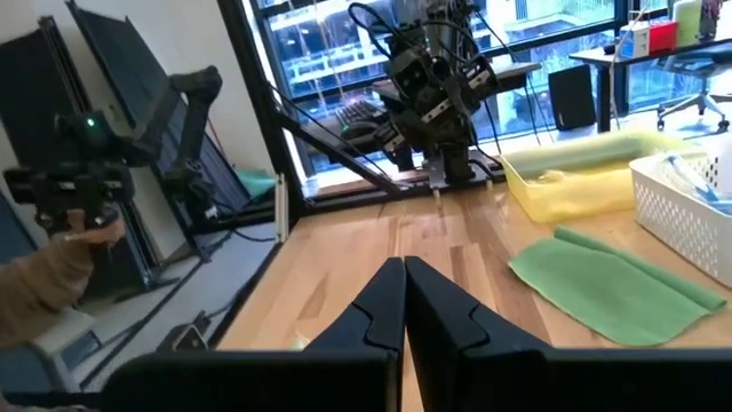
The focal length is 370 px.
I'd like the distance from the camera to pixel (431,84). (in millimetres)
509mm

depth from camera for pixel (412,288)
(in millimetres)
85mm

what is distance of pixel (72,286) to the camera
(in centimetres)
56.7cm

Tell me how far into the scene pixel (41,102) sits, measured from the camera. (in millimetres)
2213mm

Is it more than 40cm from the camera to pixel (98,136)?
Yes

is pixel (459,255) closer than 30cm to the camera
No

